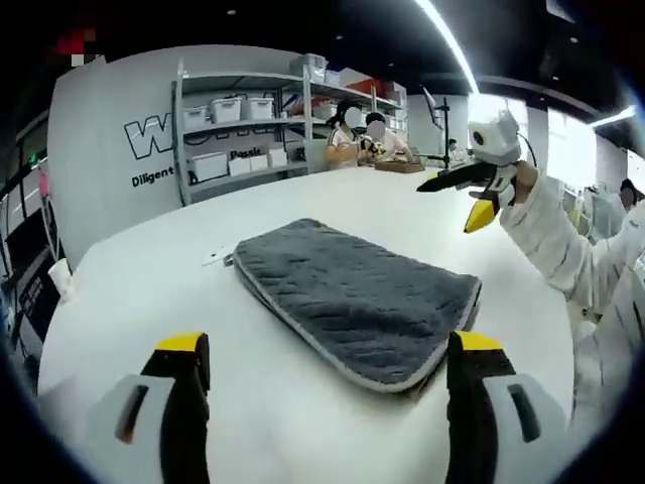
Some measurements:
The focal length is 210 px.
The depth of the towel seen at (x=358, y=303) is 0.203 metres.
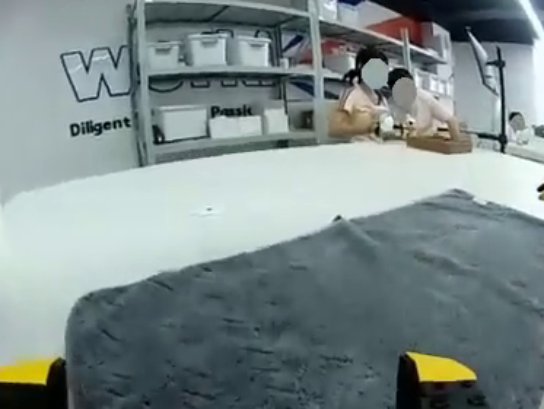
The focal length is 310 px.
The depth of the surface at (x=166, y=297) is 0.256 metres.
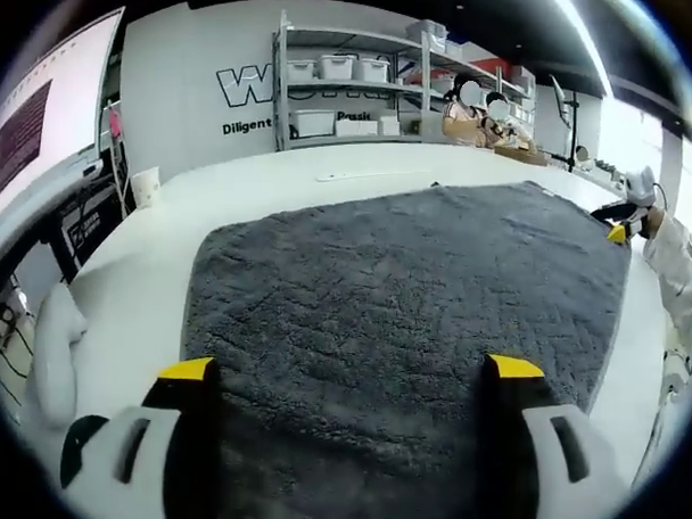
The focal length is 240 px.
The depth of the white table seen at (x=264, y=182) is 0.447 metres.
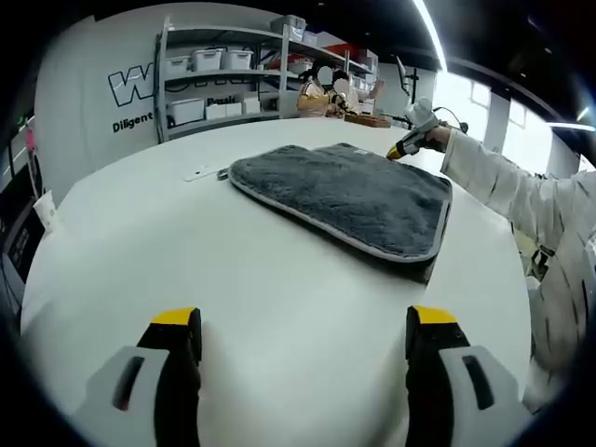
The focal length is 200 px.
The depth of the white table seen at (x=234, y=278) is 0.153 metres.
